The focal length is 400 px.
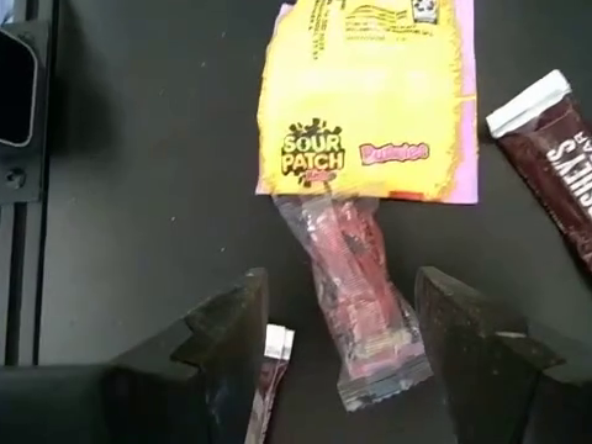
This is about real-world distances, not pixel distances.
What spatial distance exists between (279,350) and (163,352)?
0.08 meters

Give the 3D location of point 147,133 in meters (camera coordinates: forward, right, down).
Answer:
(0.165, -0.061, -0.036)

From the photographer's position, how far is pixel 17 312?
0.17m

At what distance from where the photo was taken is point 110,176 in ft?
0.54

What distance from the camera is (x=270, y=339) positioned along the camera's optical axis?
140 millimetres

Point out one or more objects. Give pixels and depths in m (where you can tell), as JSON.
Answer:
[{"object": "flat yellow packet", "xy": [361, 105], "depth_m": 0.138}, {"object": "clear-wrapped red candy", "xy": [357, 296]}]

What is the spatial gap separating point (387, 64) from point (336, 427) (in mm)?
129

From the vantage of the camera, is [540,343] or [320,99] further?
[320,99]

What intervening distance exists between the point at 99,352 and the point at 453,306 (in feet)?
0.45

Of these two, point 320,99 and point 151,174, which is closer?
point 320,99

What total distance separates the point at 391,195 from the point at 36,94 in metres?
0.15

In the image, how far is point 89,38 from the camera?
0.571ft

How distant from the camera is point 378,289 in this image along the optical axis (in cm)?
13.0

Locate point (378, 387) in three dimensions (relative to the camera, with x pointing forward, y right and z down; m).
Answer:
(0.127, 0.026, 0.053)

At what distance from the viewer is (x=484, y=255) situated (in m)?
0.14

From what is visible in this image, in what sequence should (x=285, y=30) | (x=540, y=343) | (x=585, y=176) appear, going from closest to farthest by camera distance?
1. (x=540, y=343)
2. (x=585, y=176)
3. (x=285, y=30)

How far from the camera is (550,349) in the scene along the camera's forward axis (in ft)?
0.20

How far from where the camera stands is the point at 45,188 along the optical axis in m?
0.17
